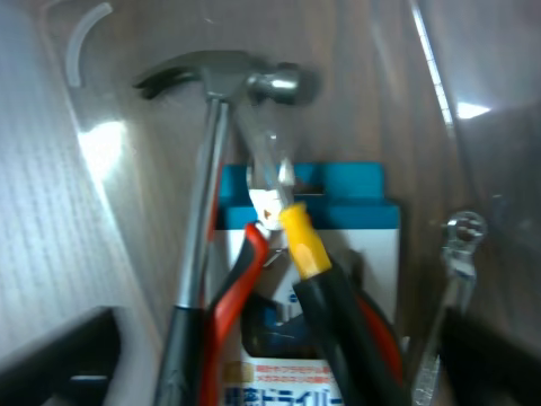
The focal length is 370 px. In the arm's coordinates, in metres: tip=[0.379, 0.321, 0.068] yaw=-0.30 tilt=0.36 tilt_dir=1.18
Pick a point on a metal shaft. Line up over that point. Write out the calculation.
Metal shaft: at (204, 193)
Spot straight below the gripper: (268, 281)
Error right in the image ≈ -0.025 m
Error up in the image ≈ 0.034 m
Image right, in the arm's axes = (cos(yaw), sin(yaw)) = (cos(-0.30), sin(-0.30)) = (0.955, -0.296)
Image up, in the arm's axes = (-sin(yaw), cos(yaw)) = (0.296, 0.955)
Move = error right · image right + error up · image up = -0.025 · (0.955, -0.296) + 0.034 · (0.296, 0.955) = (-0.014, 0.040) m
Target = tip + move = (0.379, 0.321) + (-0.014, 0.040) = (0.365, 0.361) m
Distance to move = √((-0.014)² + 0.040²) = 0.042 m
Lined up before moving (within 0.02 m)? 0.042 ≥ 0.02, so no
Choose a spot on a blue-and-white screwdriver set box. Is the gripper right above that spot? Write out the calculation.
Blue-and-white screwdriver set box: at (274, 372)
Spot straight below the gripper: (268, 281)
Error right in the image ≈ 0.003 m
Error up in the image ≈ -0.037 m
Image right, in the arm's axes = (cos(yaw), sin(yaw)) = (cos(-0.30), sin(-0.30)) = (0.955, -0.296)
Image up, in the arm's axes = (-sin(yaw), cos(yaw)) = (0.296, 0.955)
Move = error right · image right + error up · image up = 0.003 · (0.955, -0.296) + (-0.037) · (0.296, 0.955) = (-0.008, -0.036) m
Target = tip + move = (0.379, 0.321) + (-0.008, -0.036) = (0.371, 0.285) m
Distance to move = √((-0.008)² + (-0.036)²) = 0.037 m
Lined up (within 0.02 m)? 0.037 ≥ 0.02, so no
